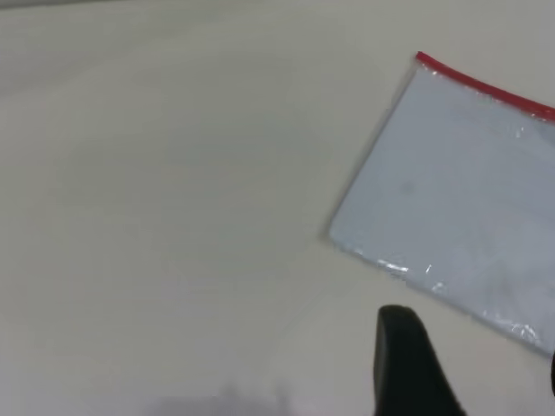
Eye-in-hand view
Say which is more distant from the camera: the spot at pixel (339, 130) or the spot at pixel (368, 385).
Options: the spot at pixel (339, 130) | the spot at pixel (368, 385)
the spot at pixel (339, 130)
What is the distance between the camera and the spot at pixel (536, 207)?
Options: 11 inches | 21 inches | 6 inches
21 inches
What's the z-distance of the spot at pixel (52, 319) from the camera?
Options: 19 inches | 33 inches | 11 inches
19 inches
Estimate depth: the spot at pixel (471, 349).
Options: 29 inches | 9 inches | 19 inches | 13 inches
19 inches
